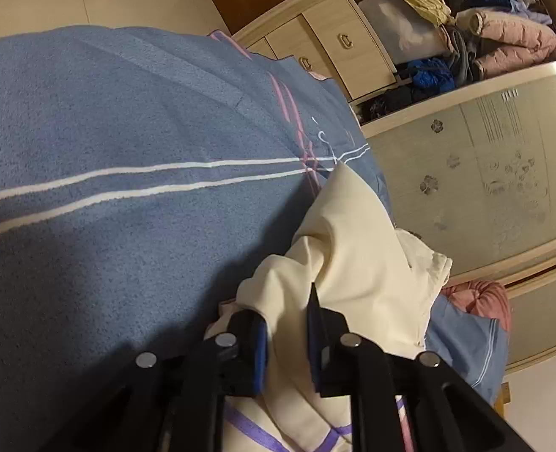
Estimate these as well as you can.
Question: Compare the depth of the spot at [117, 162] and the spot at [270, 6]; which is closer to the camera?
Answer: the spot at [117, 162]

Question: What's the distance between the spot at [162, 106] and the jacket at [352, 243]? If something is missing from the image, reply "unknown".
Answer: about 14.2 cm

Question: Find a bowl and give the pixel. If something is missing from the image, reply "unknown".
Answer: unknown

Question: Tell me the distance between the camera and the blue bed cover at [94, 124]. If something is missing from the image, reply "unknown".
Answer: about 9.5 cm

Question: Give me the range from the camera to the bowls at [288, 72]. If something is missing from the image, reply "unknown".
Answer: unknown

